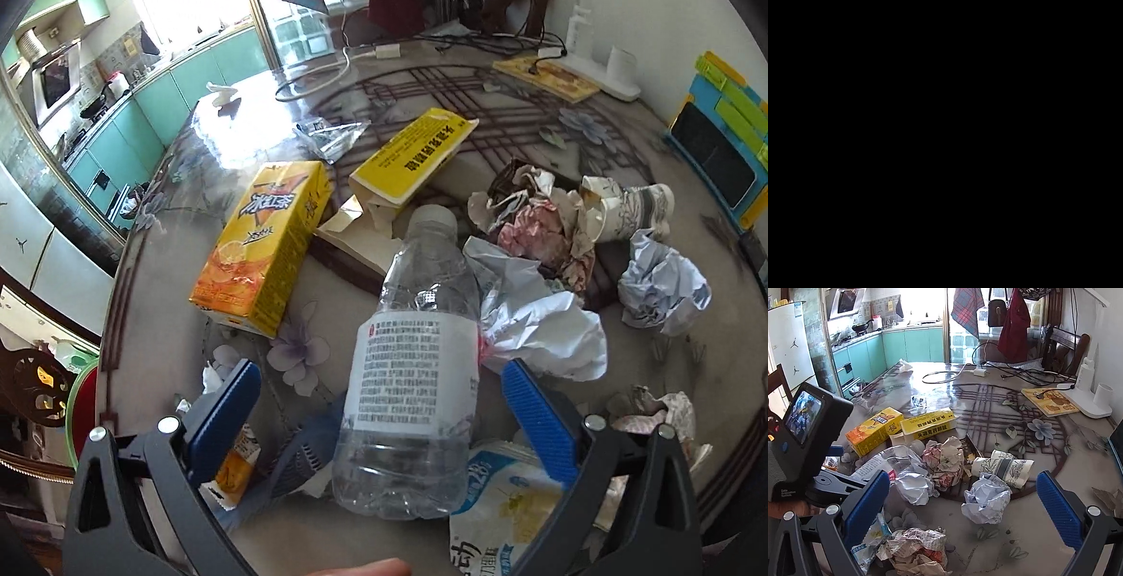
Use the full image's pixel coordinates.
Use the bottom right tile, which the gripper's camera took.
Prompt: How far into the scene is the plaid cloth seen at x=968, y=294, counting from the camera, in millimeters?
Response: 882 millimeters

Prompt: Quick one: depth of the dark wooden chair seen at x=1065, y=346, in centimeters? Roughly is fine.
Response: 69 centimeters

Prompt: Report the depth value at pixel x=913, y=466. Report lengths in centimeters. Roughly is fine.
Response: 27 centimeters

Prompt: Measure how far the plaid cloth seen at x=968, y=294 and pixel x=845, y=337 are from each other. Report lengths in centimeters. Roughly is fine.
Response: 218 centimeters

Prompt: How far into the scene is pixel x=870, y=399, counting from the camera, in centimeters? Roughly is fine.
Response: 55 centimeters

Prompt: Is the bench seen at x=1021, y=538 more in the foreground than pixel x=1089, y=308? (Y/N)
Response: Y

